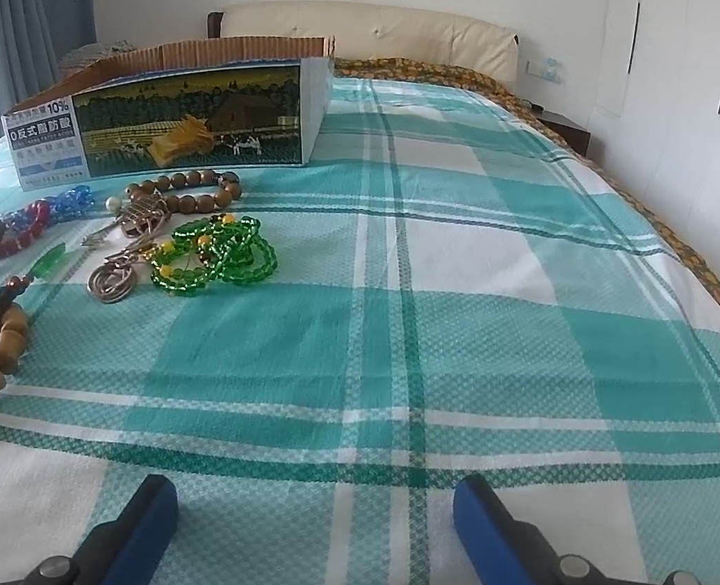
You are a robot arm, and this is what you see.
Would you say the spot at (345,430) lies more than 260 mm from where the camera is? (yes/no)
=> No.
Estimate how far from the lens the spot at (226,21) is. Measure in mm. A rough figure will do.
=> It's 1996 mm away.
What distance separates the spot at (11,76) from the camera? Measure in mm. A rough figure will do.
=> Maybe 1205 mm.
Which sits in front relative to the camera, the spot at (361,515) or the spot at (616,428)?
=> The spot at (361,515) is closer to the camera.
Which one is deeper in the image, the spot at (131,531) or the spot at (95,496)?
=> My answer is the spot at (95,496).
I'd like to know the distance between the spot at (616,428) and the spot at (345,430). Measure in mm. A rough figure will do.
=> Close to 107 mm.
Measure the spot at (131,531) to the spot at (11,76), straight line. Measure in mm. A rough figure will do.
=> Roughly 2080 mm in a straight line.
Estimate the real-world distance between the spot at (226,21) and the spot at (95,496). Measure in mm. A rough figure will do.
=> Roughly 2576 mm in a straight line.
